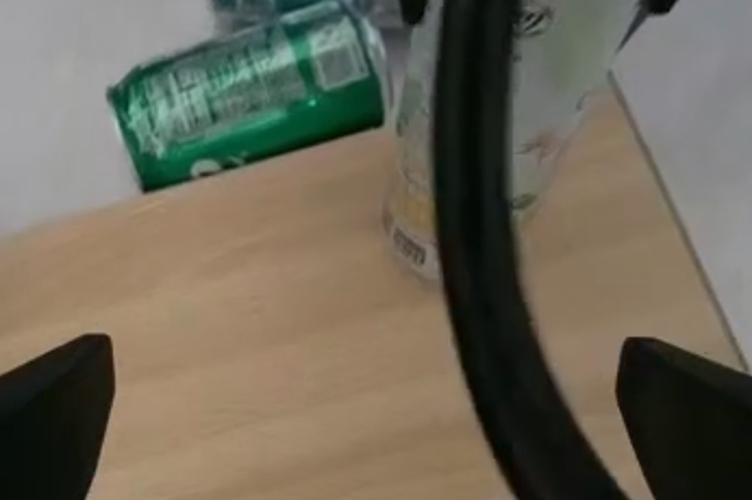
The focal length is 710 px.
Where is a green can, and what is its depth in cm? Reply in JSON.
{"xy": [281, 85], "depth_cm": 30.5}
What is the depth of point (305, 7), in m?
0.345
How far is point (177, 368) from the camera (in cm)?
29.3
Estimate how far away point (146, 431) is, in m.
0.287
